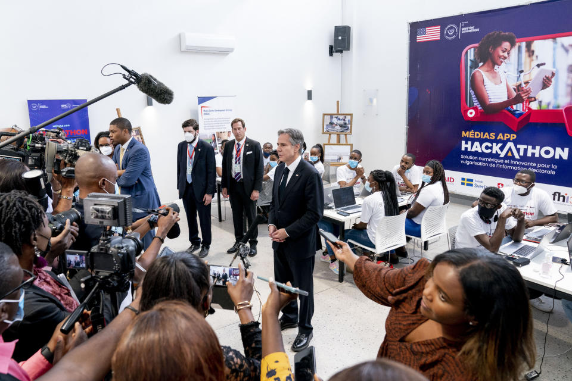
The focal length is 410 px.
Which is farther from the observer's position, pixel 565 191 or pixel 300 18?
pixel 300 18

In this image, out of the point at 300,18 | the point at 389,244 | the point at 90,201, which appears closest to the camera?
the point at 90,201

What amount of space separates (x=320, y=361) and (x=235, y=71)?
6.43 m

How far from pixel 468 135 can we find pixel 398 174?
240cm

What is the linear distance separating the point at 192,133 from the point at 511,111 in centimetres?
540

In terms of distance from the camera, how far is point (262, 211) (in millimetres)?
6305

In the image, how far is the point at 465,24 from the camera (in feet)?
24.1

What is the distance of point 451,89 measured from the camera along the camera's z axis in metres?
7.74

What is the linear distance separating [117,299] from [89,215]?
1.46ft

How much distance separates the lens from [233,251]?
5.41 metres

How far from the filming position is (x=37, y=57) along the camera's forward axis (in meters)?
6.09

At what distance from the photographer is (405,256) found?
5117 millimetres

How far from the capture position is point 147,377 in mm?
839

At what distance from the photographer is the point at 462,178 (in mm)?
7777

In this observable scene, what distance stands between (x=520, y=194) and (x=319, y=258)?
2.41m

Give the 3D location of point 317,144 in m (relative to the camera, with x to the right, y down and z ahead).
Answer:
(0.55, -0.80, 7.07)

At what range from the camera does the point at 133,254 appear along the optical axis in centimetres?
153

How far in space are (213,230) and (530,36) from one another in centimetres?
599

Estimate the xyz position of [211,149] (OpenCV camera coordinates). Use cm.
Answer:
(-93, -51, 509)

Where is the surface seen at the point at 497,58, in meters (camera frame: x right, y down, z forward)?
(3.66, -2.29, 7.03)

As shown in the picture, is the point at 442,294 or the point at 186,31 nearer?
the point at 442,294

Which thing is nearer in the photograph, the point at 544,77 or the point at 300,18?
the point at 544,77

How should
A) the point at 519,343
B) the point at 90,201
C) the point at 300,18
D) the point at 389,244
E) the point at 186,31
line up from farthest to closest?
1. the point at 300,18
2. the point at 186,31
3. the point at 389,244
4. the point at 90,201
5. the point at 519,343
